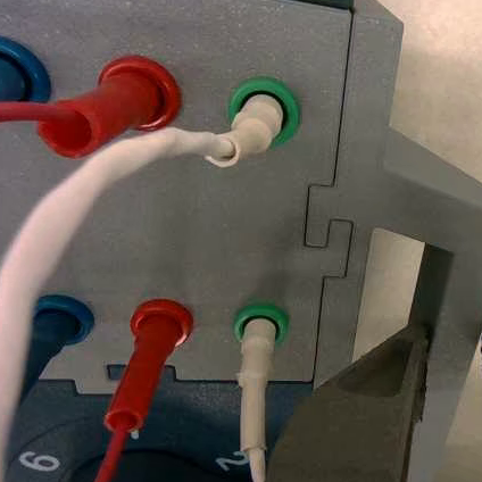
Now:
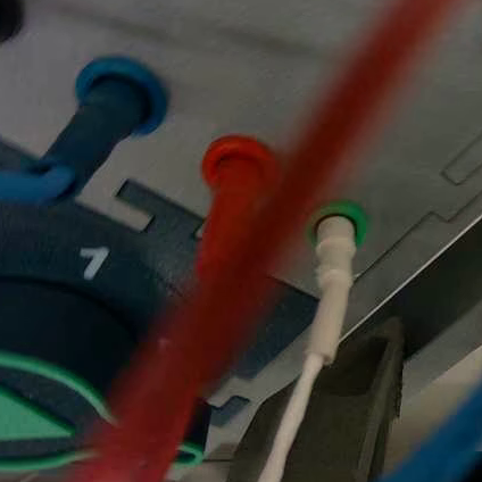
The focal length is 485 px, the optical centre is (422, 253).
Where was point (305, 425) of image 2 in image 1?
on the gripper
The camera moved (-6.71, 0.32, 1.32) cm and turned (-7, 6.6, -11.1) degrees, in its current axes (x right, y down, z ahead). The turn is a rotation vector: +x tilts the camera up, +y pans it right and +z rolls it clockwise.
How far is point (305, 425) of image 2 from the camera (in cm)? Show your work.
In image 1: it moves with the camera, so can't triangulate
Depth ~ 7.5 cm
